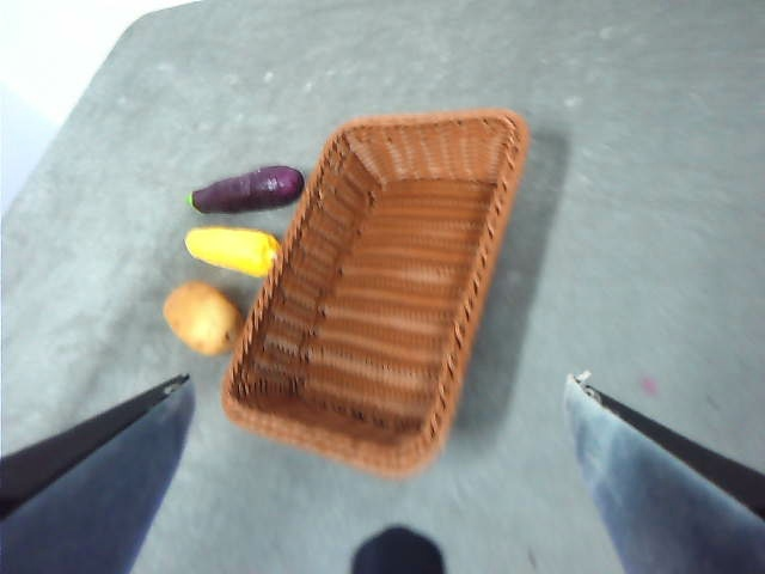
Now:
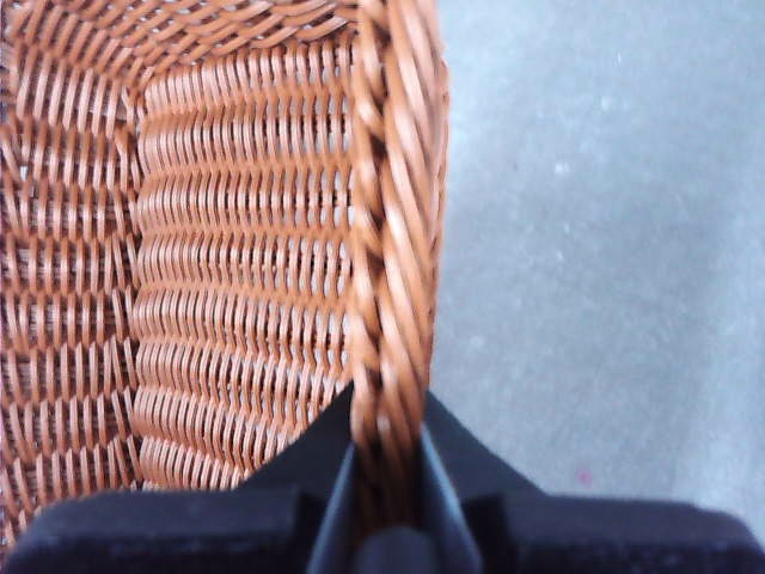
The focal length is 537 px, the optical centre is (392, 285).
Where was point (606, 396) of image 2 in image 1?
[655, 300]
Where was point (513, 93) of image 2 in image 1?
[517, 50]
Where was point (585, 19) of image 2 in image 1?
out of view
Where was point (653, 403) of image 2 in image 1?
[707, 297]
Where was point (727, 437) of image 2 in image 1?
out of view
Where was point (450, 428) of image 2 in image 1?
on the gripper
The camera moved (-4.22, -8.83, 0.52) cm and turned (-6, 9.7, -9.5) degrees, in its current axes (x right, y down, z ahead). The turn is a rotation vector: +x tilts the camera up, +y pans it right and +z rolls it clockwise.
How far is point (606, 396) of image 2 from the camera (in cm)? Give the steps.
Match in image 1: (655, 300)
Lens distortion: small
Without the rotation = (655, 300) rotated by (6, -9.7, 9.5) degrees = (549, 278)
Parallax in y = 278 - 396 = -118 px
Pixels from centre = 278 - 285 = -7 px
Depth = (focal length * move down - pixels from centre * move ahead) / parallax = (537 * (-8.83) - (-7) * 0.52) / (-118) = (-4741.71 - (-3.64)) / (-118) = -4738.07 / (-118) = 40.2 cm
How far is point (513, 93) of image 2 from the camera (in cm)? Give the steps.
Match in image 1: (517, 50)
Lens distortion: small
Without the rotation = (517, 50) rotated by (6, -9.7, 9.5) degrees = (470, 6)
Parallax in y = 6 - 93 = -87 px
Pixels from centre = 6 - 285 = -279 px
Depth = (focal length * move down - pixels from centre * move ahead) / parallax = (537 * (-8.83) - (-279) * 0.52) / (-87) = (-4741.71 - (-145.08)) / (-87) = -4596.63 / (-87) = 52.8 cm
